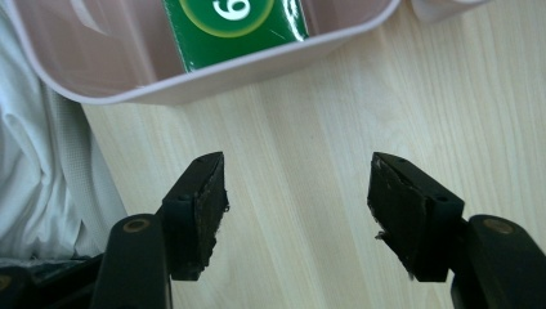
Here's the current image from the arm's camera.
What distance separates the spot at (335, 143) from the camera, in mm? 256 mm.
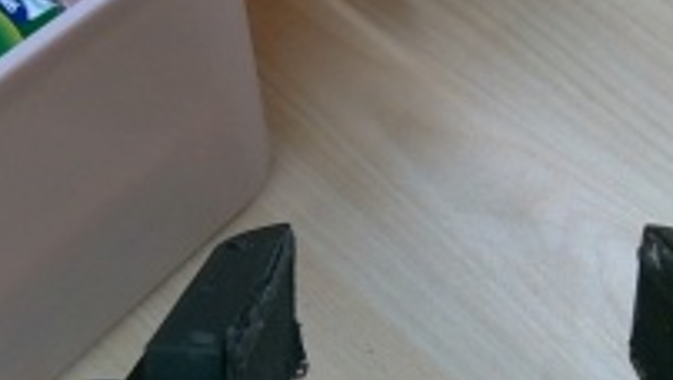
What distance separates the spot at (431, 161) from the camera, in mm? 247 mm.
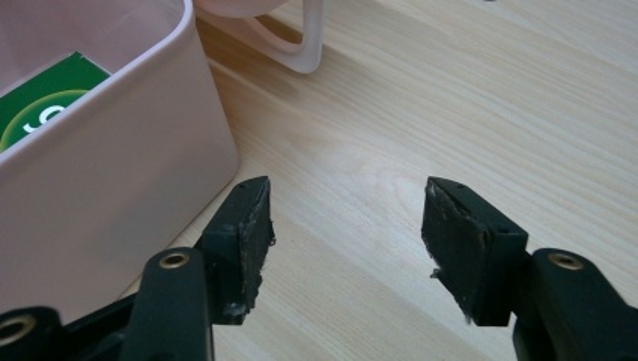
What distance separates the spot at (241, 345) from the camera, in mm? 188 mm.
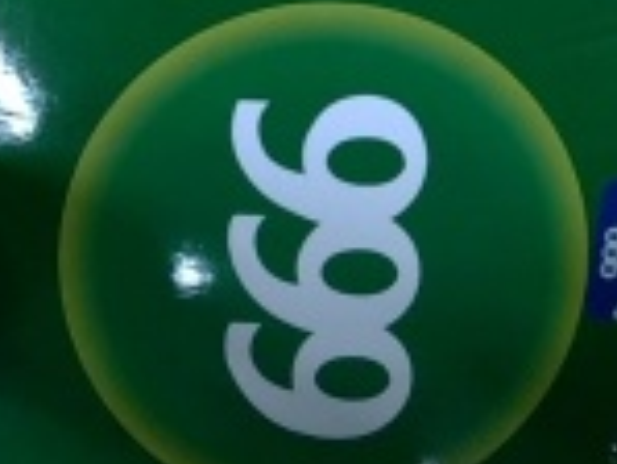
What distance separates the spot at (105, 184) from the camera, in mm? 86 mm.
